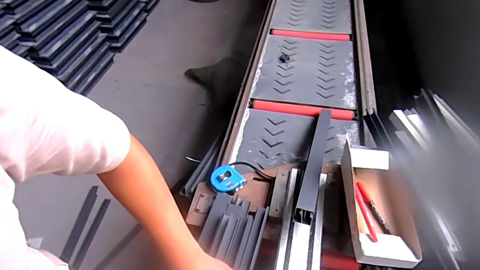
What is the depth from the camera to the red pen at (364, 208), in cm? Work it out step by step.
Edges: (354, 183), (375, 242)
True span across the line of sight ≈ 11.4 cm
Span in the image = √((375 - 354)² + (242 - 183)²) = 63 px
Focal length ≈ 310 px
Distance = focal length × true span / span in the image = 310 × 11.4 / 63 = 56.1 cm
